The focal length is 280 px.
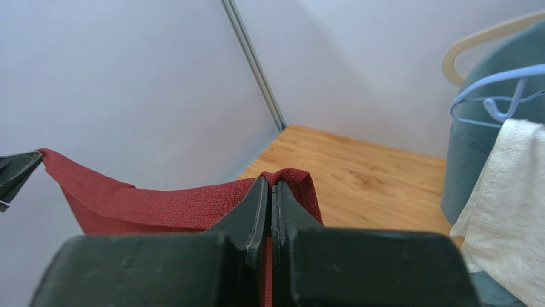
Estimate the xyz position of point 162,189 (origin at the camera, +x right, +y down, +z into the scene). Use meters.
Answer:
(-0.344, 0.119, 0.882)

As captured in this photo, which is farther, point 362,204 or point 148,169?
point 148,169

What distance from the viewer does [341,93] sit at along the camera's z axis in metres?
0.834

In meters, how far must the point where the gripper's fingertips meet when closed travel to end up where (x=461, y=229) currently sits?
0.491

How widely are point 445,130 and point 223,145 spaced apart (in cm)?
69.0

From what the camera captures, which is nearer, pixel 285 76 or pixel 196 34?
pixel 196 34

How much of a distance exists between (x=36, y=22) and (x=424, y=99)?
2.965 feet

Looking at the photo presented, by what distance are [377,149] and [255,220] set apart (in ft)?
2.785

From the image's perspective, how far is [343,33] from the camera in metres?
0.685

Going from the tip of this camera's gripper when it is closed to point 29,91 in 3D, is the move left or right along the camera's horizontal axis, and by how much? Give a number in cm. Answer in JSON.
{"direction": "left", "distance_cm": 54.1}

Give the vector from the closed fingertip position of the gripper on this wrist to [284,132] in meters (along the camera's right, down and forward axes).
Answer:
(0.062, -0.097, 0.961)

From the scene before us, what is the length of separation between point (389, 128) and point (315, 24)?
1.188ft

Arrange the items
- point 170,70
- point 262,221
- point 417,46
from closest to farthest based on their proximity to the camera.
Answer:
point 262,221 → point 417,46 → point 170,70

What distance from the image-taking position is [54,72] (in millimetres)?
636

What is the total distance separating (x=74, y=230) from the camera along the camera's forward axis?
28.68 inches

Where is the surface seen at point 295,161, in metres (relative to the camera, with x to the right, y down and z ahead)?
(0.092, 0.032, 0.961)

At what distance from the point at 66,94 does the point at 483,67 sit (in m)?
0.839

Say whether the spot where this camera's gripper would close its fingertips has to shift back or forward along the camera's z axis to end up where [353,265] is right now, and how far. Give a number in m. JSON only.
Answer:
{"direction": "back", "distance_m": 0.118}

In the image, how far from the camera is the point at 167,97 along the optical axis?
2.731ft

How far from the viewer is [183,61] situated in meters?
0.839

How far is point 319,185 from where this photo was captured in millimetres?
844

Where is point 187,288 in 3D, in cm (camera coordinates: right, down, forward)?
(-0.9, 1.5, 3.0)

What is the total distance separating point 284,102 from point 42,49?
73.0cm

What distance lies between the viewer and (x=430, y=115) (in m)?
0.680

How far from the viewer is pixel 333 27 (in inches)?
27.41

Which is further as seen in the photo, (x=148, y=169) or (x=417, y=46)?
(x=148, y=169)

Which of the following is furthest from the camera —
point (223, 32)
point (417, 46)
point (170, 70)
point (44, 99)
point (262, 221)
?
point (223, 32)
